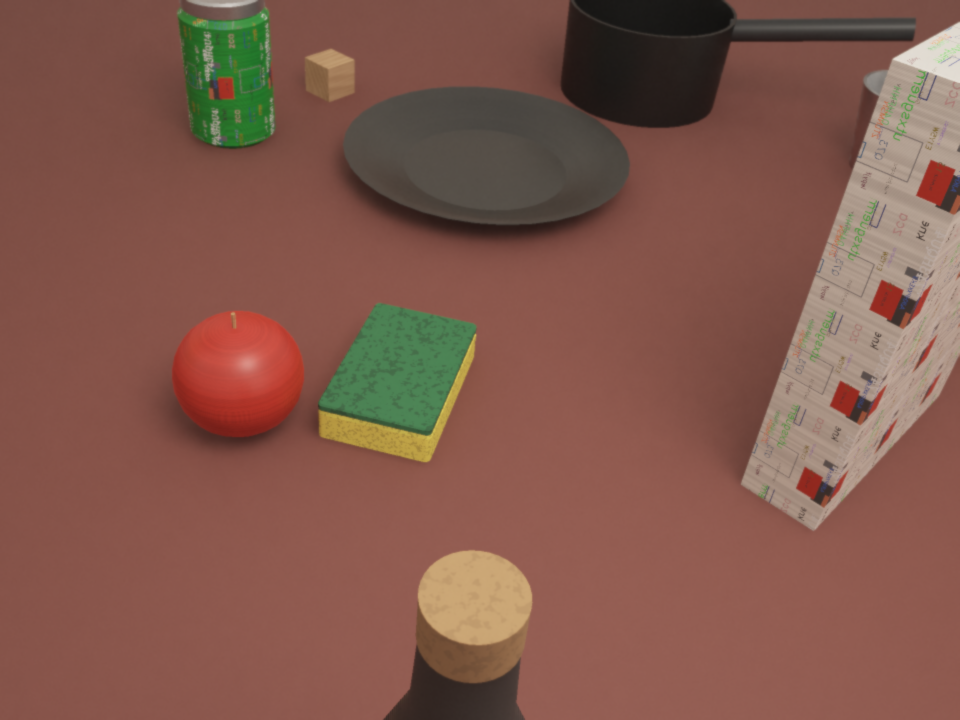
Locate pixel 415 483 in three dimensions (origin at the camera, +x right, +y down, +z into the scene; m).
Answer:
(-0.039, 0.075, 0.602)

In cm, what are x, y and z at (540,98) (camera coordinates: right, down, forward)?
(6.0, -25.9, 98.1)

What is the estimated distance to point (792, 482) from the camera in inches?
23.29

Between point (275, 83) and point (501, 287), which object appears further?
point (275, 83)

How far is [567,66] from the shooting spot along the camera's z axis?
102.4 centimetres

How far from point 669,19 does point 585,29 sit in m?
0.16

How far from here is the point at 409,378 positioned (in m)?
0.63

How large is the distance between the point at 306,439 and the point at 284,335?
6.9 cm

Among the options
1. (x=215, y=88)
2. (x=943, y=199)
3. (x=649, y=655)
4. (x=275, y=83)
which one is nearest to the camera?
(x=943, y=199)

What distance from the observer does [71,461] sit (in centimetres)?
59.4

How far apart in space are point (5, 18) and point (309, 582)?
85.2 centimetres

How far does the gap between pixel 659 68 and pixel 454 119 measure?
0.20m

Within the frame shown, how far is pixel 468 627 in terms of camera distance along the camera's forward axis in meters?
0.25

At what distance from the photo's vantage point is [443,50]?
1.11m

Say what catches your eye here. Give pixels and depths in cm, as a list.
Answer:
- sponge (398, 382): 62.7 cm
- cube (330, 75): 97.4 cm

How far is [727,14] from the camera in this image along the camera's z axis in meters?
1.02

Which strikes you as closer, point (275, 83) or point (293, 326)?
point (293, 326)

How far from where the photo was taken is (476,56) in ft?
3.63
